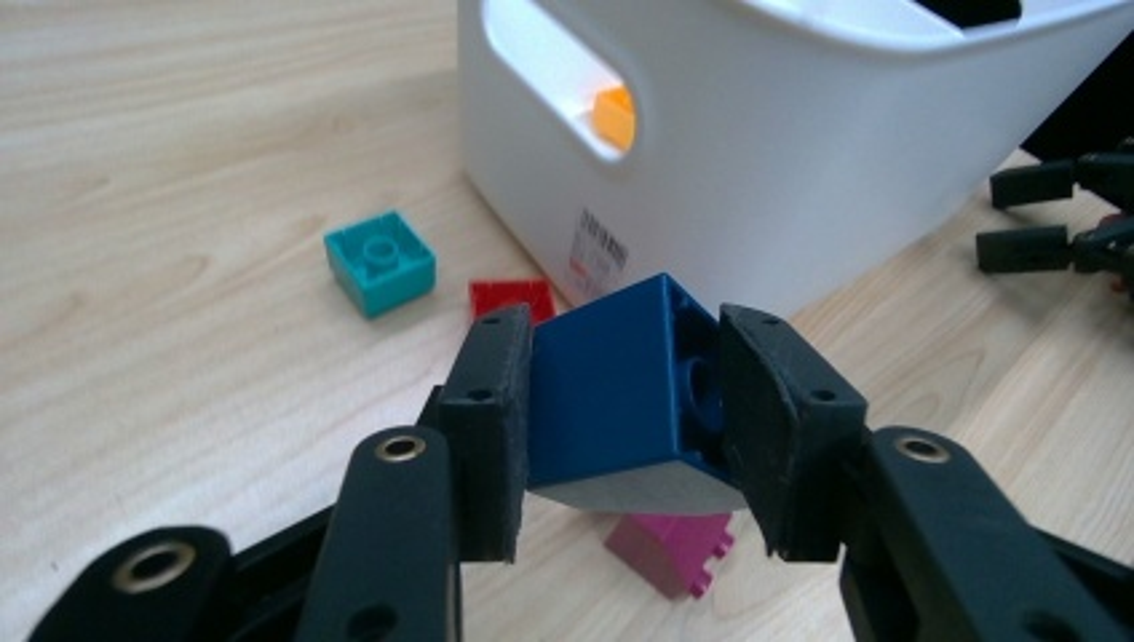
the blue block at 383,263 span across (mm): 35
depth reading for the blue block at 383,263 (mm): 225
